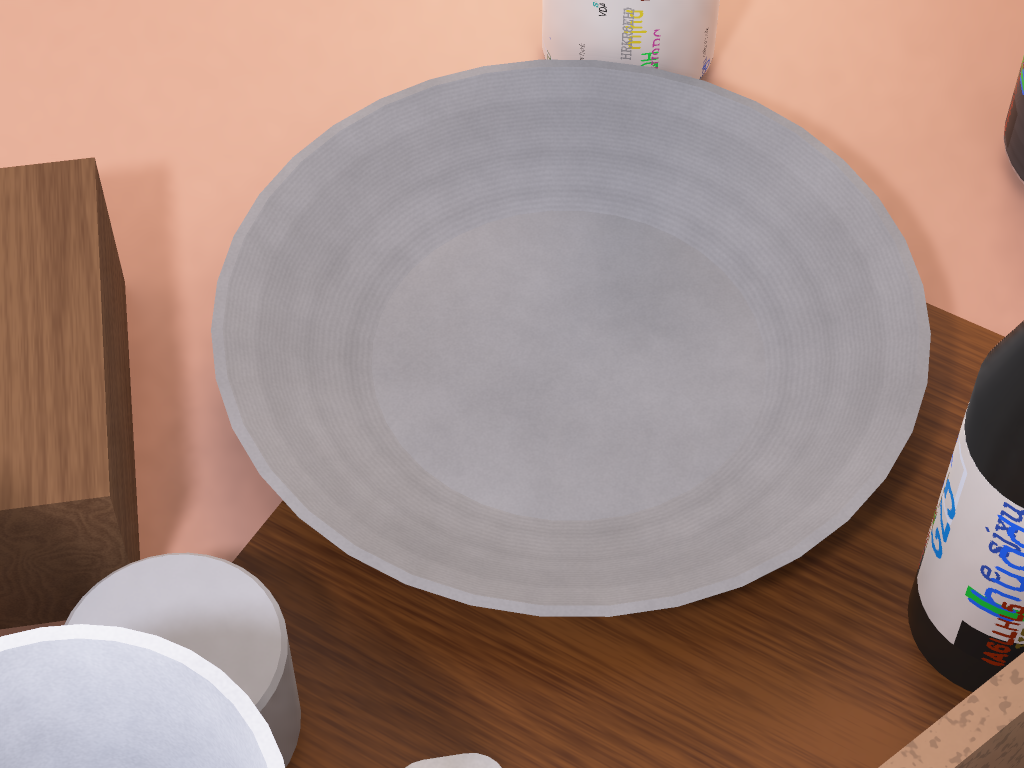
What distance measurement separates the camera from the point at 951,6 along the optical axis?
2.038 feet

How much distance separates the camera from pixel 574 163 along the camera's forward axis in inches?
22.23

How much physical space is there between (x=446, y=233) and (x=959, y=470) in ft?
0.597

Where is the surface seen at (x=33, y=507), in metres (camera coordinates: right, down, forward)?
(-0.109, 0.028, 0.446)

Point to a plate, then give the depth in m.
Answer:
[571, 338], 0.533 m

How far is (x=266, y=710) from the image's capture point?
431 mm

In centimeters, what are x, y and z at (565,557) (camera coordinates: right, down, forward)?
(1.3, 4.3, 48.2)

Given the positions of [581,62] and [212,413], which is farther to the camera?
[581,62]

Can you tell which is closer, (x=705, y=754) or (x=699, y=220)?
(x=705, y=754)

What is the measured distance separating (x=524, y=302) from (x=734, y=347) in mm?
59

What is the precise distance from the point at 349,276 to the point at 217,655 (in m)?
0.139

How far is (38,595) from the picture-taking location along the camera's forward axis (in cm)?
47.5

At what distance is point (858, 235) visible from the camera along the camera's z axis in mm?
533

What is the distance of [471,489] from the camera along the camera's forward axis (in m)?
0.503

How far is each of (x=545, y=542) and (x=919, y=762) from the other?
0.135 meters

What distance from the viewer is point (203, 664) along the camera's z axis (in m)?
0.358

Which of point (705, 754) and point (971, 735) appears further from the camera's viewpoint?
point (705, 754)

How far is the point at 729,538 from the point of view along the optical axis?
1.574 feet
